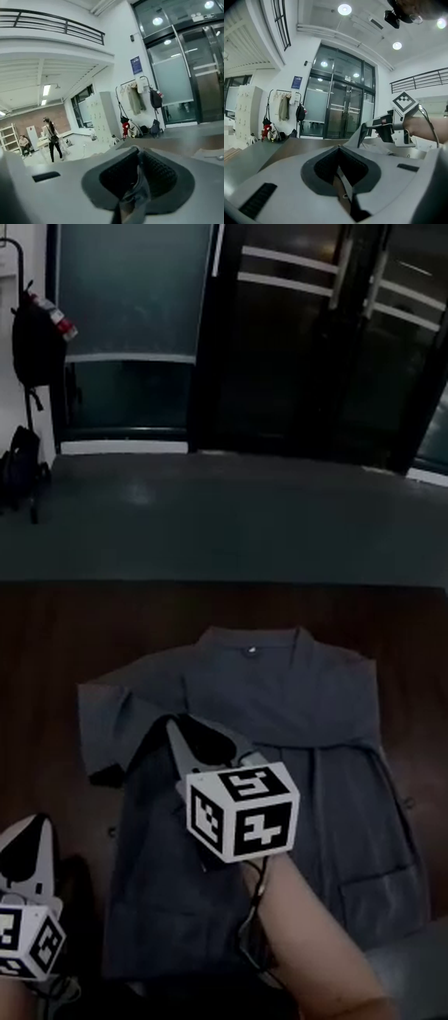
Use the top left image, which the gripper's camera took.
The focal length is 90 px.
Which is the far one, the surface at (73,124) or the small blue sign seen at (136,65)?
The surface at (73,124) lies farther out.

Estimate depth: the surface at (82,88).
Somewhere near 4.82 metres.

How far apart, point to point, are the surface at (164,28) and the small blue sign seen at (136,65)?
That's roughly 1.30 metres.

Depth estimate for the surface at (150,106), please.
It's roughly 2.11 metres from the lens.

